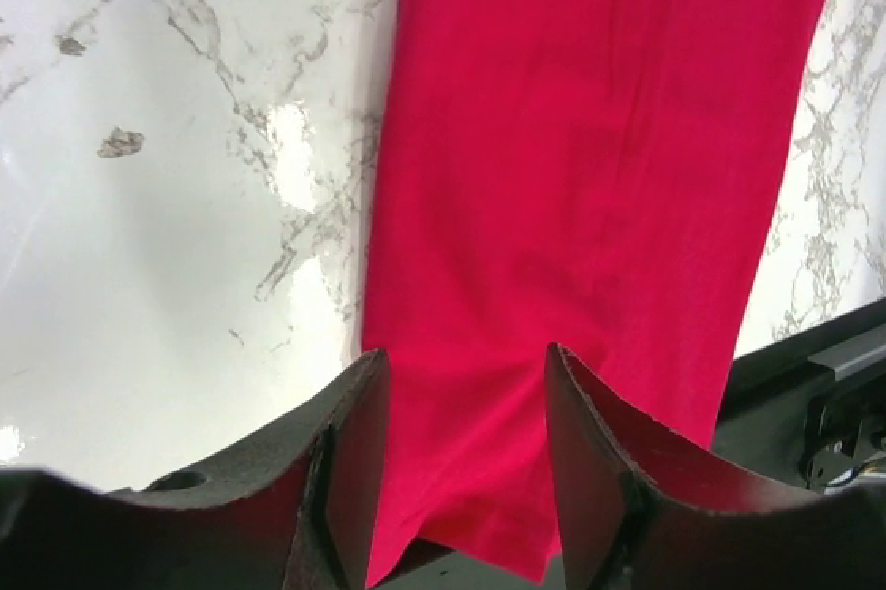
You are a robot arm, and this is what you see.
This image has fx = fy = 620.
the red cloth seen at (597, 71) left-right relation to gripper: right
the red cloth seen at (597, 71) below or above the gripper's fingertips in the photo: above
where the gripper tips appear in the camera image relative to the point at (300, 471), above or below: above
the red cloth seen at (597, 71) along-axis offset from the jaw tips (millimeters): 124
